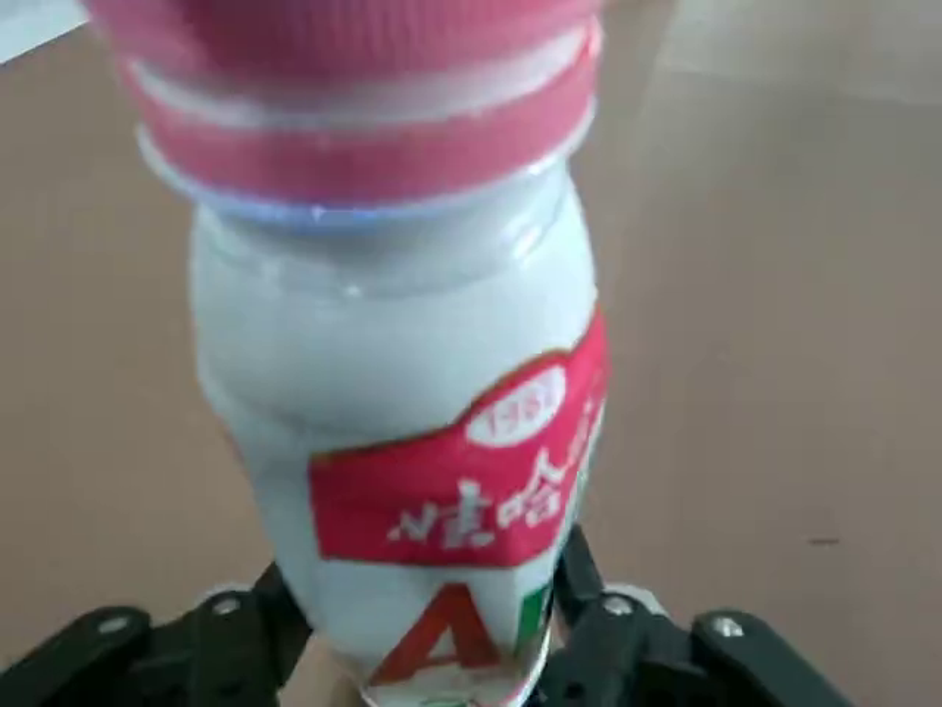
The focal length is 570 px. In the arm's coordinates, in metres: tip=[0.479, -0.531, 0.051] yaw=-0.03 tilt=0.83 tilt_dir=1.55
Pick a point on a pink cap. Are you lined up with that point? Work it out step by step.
Pink cap: pixel (352, 74)
Going straight down, the gripper lands at: (453, 605)
Offset right in the picture ≈ 0.002 m
Offset up in the picture ≈ -0.016 m, after correcting for the viewing angle (in raw pixels, the point is above the landing spot)
Picture right, in the arm's axes = (cos(yaw), sin(yaw)) = (cos(-0.03), sin(-0.03)) = (1.000, -0.030)
Picture up, in the arm's axes = (-sin(yaw), cos(yaw)) = (0.030, 1.000)
Move = offset right × picture right + offset up × picture up = 0.002 × (1.000, -0.030) + (-0.016) × (0.030, 1.000) = (0.002, -0.016) m
Target = tip + move = (0.479, -0.531) + (0.002, -0.016) = (0.481, -0.547) m
Distance to move = √(0.002² + (-0.016)²) = 0.016 m
Lined up (within 0.02 m)? 0.016 < 0.02, so yes
